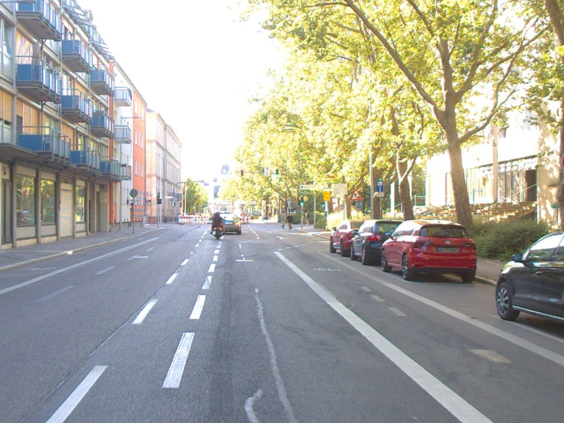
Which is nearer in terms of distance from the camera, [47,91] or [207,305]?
[207,305]

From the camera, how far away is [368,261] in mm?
24088

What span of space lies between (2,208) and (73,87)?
608 inches

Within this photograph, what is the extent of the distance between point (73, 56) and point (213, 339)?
3218 centimetres

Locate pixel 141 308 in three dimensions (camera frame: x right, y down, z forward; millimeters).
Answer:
(-2319, 1523, 11992)

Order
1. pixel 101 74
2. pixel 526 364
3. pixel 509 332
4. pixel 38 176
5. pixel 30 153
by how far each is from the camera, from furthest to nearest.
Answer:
pixel 101 74, pixel 38 176, pixel 30 153, pixel 509 332, pixel 526 364

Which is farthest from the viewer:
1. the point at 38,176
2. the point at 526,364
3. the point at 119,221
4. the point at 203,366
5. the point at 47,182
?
the point at 119,221

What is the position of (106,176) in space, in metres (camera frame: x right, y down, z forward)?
(-11.13, -2.12, 46.05)

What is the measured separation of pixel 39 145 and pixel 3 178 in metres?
2.29

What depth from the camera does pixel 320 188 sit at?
6788cm

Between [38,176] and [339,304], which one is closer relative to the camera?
[339,304]

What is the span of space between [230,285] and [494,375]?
9261 millimetres

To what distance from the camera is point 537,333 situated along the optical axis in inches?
409

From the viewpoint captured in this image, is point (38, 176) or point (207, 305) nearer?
point (207, 305)

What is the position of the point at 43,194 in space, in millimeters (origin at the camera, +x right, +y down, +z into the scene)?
(-12526, -828, 37904)

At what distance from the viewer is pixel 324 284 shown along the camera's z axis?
1688cm

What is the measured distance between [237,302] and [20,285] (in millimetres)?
6238

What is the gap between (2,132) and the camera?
2842 cm

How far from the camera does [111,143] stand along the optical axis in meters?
54.2

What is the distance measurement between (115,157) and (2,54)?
94.0 ft

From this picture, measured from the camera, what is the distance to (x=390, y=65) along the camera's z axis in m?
32.7

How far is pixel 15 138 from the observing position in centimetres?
2987

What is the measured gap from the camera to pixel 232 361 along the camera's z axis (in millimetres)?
7780
